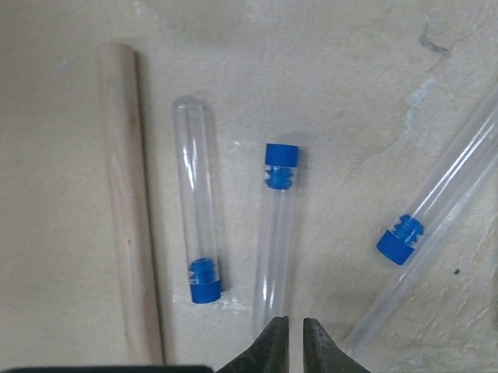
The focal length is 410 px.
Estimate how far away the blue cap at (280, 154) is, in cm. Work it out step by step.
Actual size: about 1.2 cm
Endpoints: (265, 154), (297, 156)
Size in pixels = sqrt((297 - 265)^2 + (156 - 154)^2) = 32 px
Distance from the camera = focal length * actual size / size in pixels = 410 * 1.2 / 32 = 15.4 cm
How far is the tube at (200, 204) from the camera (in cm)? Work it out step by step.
Actual size: about 8.4 cm
Endpoints: (190, 96), (210, 301)
Size in pixels = sqrt((210 - 190)^2 + (301 - 96)^2) = 206 px
Distance from the camera = focal length * actual size / size in pixels = 410 * 8.4 / 206 = 16.7 cm
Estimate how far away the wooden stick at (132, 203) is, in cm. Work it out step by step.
Actual size: about 1.4 cm
Endpoints: (111, 205), (146, 202)
Size in pixels = sqrt((146 - 111)^2 + (205 - 202)^2) = 35 px
Distance from the camera = focal length * actual size / size in pixels = 410 * 1.4 / 35 = 16.4 cm
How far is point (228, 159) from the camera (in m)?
0.171
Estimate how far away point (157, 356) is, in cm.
18.5
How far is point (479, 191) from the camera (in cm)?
15.5
